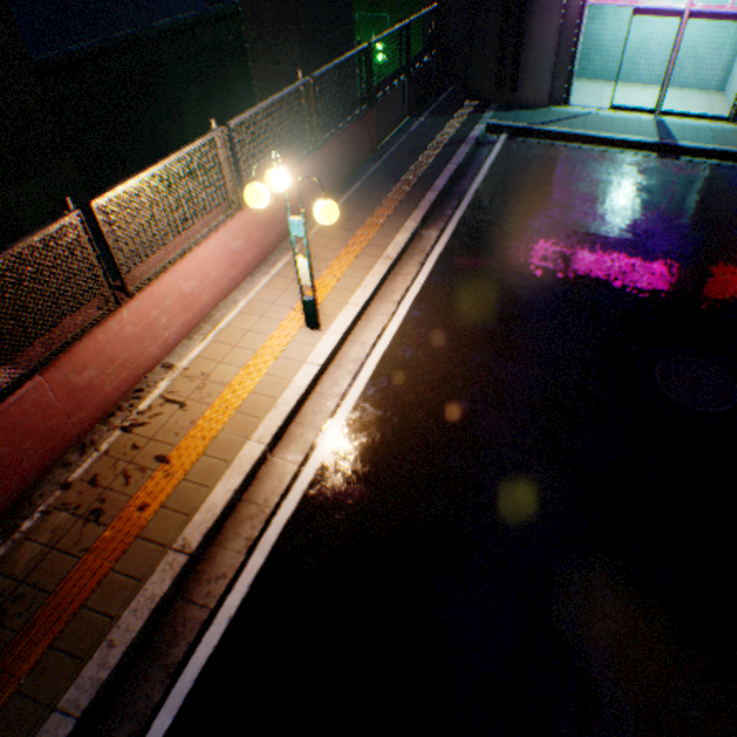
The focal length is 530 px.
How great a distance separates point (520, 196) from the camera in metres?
10.8

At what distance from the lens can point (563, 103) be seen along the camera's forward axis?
14.3 m

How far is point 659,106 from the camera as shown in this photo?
13466mm

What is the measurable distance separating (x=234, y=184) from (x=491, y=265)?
14.0 ft

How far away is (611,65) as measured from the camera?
51.4 ft

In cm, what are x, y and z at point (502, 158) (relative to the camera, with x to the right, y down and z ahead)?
(325, -504, 1235)

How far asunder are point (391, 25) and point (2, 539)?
44074 mm

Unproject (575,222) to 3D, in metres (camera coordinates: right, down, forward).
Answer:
(4.05, -2.84, 9.90)

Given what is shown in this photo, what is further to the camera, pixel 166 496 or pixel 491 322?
pixel 491 322

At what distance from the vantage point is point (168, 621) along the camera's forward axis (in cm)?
491

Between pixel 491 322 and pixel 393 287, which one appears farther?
pixel 393 287

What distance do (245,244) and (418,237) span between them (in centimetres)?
317

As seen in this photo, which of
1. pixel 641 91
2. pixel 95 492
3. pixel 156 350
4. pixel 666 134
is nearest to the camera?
pixel 95 492

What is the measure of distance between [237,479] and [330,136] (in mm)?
6933

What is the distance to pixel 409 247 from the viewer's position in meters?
9.45

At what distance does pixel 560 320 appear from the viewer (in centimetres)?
774

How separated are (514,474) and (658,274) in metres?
5.08

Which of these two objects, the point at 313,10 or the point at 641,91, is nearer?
the point at 313,10

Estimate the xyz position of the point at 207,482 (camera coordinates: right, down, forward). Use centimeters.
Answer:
(-165, 119, 575)

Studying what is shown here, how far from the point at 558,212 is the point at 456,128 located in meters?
4.60

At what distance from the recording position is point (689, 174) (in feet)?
37.1

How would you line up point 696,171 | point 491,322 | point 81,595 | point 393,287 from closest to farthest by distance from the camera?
point 81,595 < point 491,322 < point 393,287 < point 696,171

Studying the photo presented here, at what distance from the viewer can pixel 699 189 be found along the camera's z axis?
1075cm
